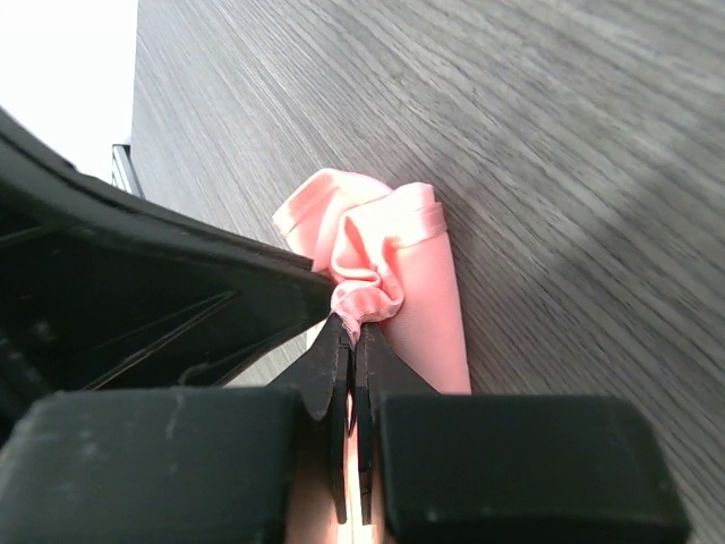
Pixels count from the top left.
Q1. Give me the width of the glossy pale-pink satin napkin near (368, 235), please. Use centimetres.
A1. 3.8 cm

